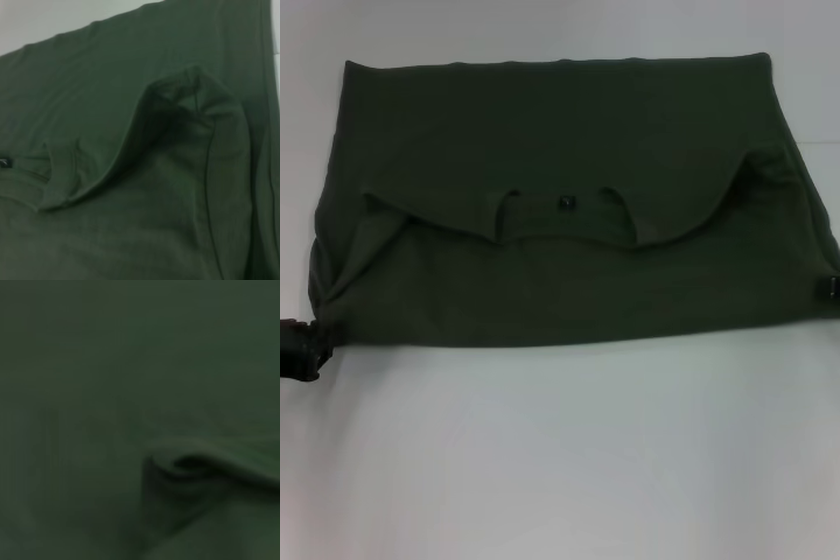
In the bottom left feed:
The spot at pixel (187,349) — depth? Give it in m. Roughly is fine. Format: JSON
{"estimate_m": 0.43}

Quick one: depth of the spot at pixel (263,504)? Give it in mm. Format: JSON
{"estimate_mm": 312}

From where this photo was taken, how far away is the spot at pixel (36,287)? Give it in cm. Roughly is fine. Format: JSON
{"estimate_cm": 47}

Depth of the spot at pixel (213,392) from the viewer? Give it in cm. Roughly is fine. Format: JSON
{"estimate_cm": 40}

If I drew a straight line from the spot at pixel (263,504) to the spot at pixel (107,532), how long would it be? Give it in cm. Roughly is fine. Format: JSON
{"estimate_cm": 6}

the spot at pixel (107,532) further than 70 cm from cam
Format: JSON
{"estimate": false}

